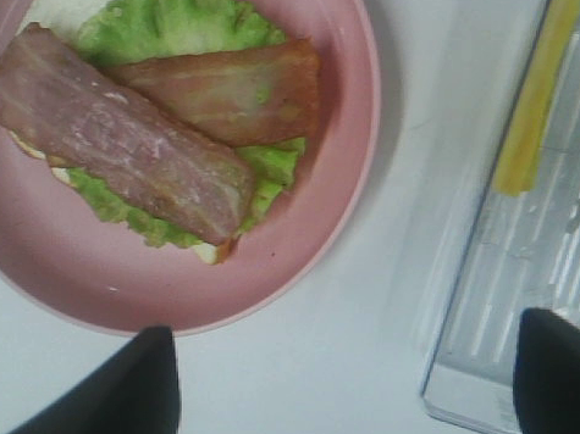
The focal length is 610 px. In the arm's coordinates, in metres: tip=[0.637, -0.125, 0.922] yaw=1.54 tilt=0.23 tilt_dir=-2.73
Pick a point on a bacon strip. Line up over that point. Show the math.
Bacon strip: at (92, 122)
Where the gripper would land: (363, 209)
Gap right in the image ≈ -0.119 m
Gap up in the image ≈ 0.041 m
Image right, in the arm's axes = (cos(yaw), sin(yaw)) = (cos(1.54), sin(1.54)) = (0.031, 1.000)
Image up, in the arm's axes = (-sin(yaw), cos(yaw)) = (-1.000, 0.031)
Move = gap right × image right + gap up × image up = -0.119 × (0.031, 1.000) + 0.041 × (-1.000, 0.031) = (-0.045, -0.118) m
New position = tip + move = (0.637, -0.125) + (-0.045, -0.118) = (0.592, -0.243) m
Length of the move = √((-0.045)² + (-0.118)²) = 0.126 m
Lined up to begin with (within 0.02 m)? 0.126 ≥ 0.02, so no
